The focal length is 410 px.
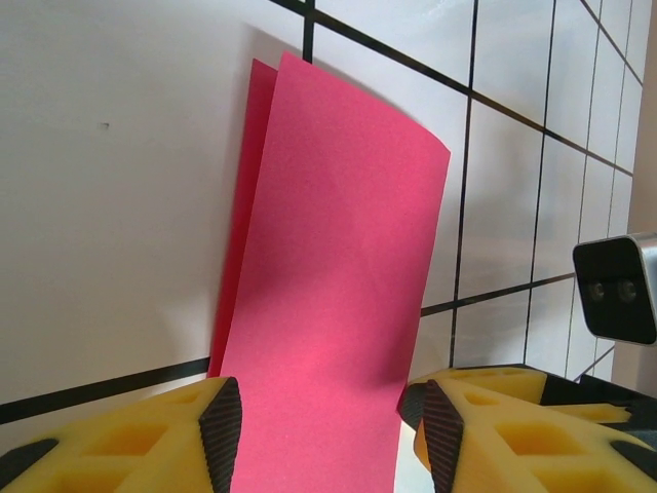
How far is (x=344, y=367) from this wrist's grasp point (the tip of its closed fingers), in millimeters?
48

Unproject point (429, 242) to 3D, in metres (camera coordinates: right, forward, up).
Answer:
(0.043, 0.171, 0.003)

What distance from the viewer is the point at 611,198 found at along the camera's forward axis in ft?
1.31

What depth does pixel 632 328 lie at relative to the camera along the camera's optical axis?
160 millimetres

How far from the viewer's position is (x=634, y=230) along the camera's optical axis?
0.49 meters

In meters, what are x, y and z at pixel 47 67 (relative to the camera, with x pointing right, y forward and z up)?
(-0.054, 0.077, 0.035)

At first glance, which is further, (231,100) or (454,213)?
(454,213)

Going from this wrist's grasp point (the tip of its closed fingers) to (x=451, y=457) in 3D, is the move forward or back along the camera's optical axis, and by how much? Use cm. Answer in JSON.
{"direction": "back", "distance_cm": 1.8}

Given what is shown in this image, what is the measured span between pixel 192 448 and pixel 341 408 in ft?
0.28

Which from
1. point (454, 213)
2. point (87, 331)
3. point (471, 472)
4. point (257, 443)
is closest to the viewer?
point (471, 472)

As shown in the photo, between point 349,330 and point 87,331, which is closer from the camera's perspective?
point 87,331

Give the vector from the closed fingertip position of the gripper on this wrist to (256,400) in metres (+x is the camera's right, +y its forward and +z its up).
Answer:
(-0.022, 0.023, -0.010)

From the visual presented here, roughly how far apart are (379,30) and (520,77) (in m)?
0.12

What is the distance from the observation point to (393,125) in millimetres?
147

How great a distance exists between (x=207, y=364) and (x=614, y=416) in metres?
0.12

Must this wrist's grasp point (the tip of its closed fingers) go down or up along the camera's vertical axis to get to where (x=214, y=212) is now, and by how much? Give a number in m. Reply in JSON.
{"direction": "up", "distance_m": 0.044}

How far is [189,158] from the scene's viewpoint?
9.8 cm

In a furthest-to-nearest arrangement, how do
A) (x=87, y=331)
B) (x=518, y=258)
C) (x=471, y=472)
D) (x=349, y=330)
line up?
(x=518, y=258), (x=349, y=330), (x=87, y=331), (x=471, y=472)

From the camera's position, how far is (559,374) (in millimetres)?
330

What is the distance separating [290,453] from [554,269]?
9.94 inches

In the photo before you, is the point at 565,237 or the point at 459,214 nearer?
the point at 459,214

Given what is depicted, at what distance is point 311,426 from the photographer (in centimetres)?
13.4

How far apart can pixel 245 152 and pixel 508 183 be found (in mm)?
171

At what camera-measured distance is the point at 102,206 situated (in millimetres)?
86

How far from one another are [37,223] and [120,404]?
0.144 ft

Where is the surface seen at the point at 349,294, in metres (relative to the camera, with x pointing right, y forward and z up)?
(0.008, 0.140, -0.016)

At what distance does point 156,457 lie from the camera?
6.0cm
